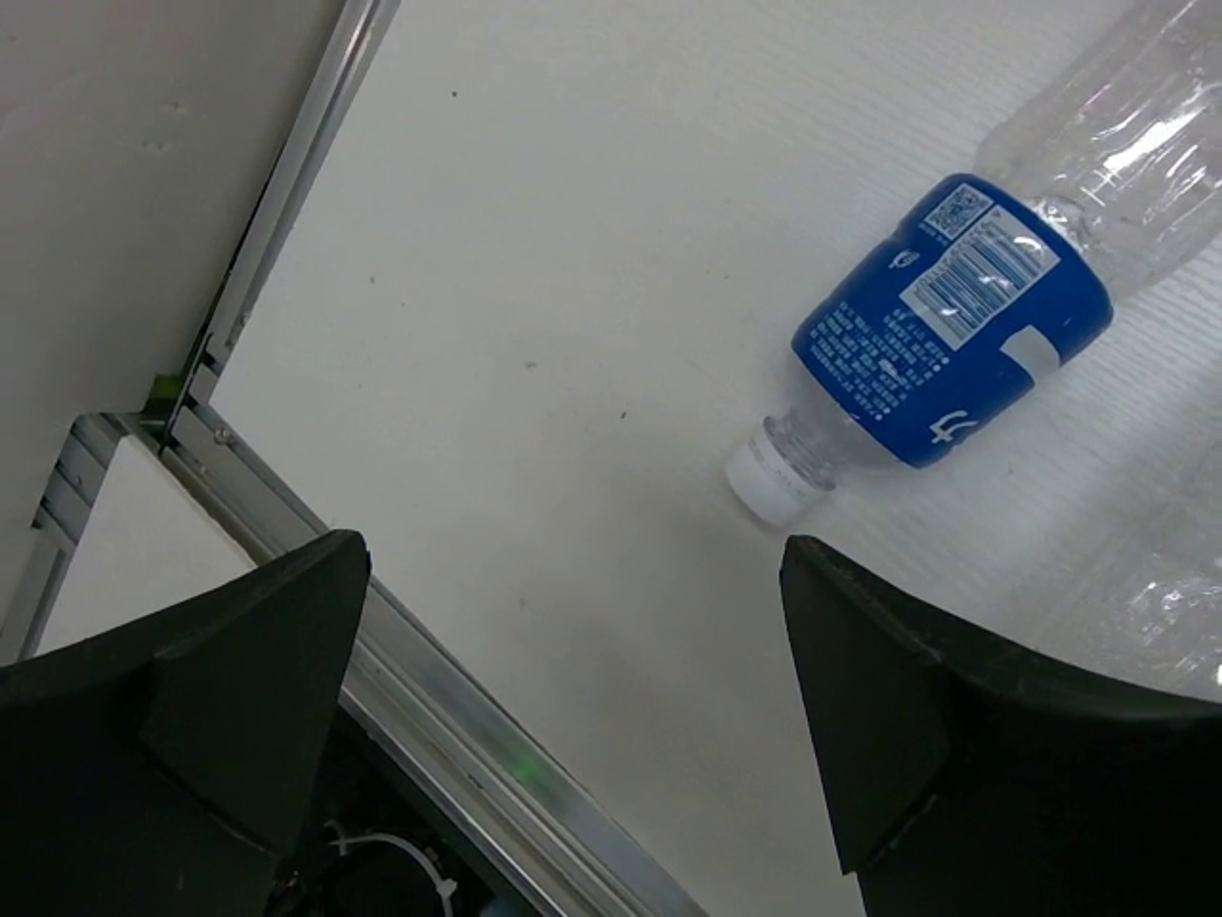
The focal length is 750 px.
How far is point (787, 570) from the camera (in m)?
0.147
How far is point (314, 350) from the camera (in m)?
0.381
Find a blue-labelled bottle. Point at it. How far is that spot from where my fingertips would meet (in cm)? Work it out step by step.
Where the fingertips would meet: pixel (569, 550), depth ~ 14.9 cm
Blue-labelled bottle: pixel (1089, 199), depth ~ 23.6 cm
Ahead = object depth - fingertip depth = 23.6 - 14.9 = 8.7 cm
Right of the fingertips ~ 16.2 cm
Down from the fingertips ~ -10.2 cm
Distance = sqrt(ahead**2 + right**2 + down**2) = sqrt(8.7**2 + 16.2**2 + (-10.2)**2) = 21.0 cm
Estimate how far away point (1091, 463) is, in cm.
24.2
